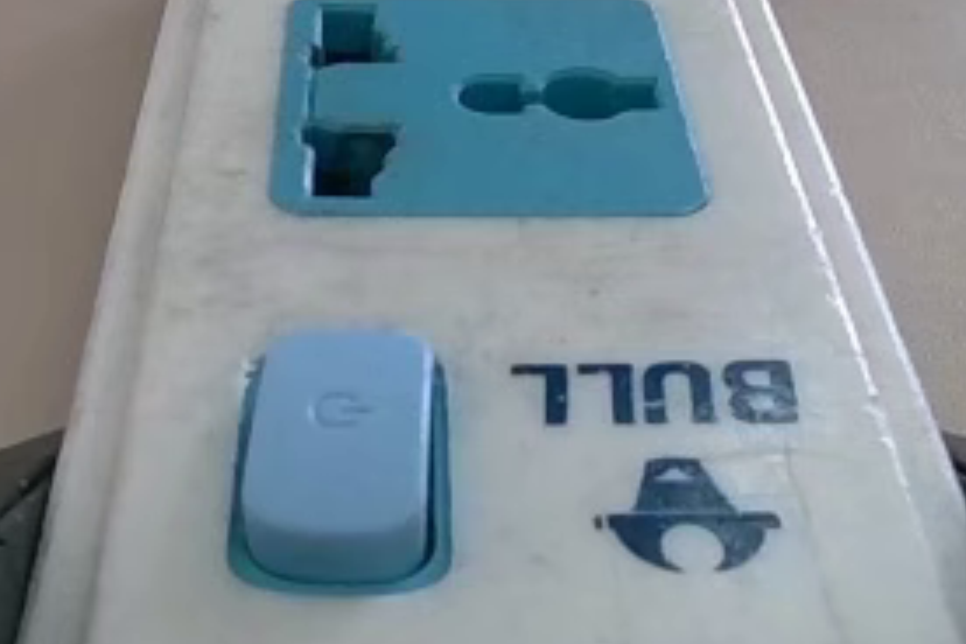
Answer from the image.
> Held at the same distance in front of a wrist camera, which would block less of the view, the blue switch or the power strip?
The blue switch.
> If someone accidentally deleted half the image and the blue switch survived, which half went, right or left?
Right.
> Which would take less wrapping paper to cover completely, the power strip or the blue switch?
The blue switch.
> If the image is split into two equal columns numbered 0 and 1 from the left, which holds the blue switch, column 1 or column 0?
Column 0.
